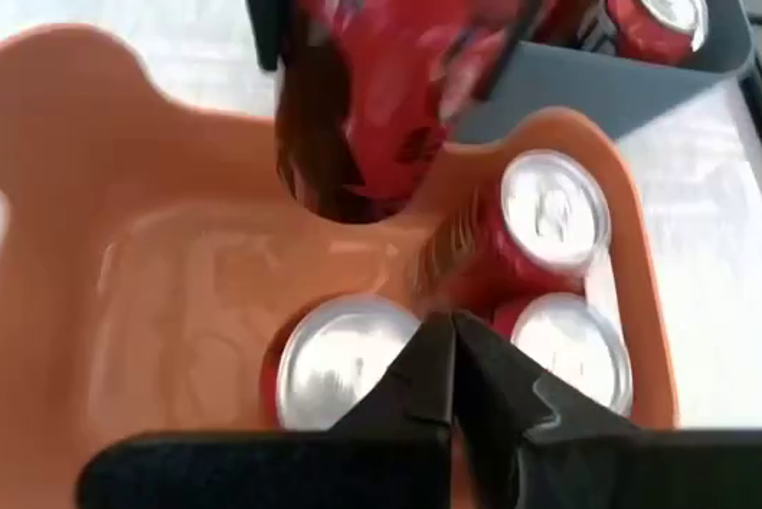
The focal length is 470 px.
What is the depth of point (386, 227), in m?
0.318
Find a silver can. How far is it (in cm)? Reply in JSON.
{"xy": [563, 336], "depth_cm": 18.9}
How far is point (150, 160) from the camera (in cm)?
24.6
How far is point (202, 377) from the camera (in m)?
0.259
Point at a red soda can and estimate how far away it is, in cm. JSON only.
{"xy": [637, 29], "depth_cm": 27.5}
